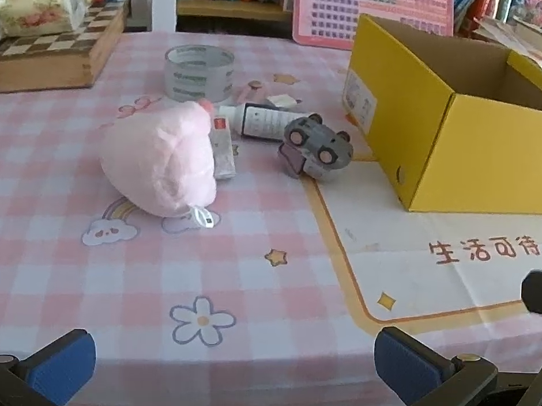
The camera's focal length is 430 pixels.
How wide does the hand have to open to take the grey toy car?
about 6.0 cm

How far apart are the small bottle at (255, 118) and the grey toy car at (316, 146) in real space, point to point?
about 8.0 cm

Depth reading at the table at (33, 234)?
about 30.0 cm

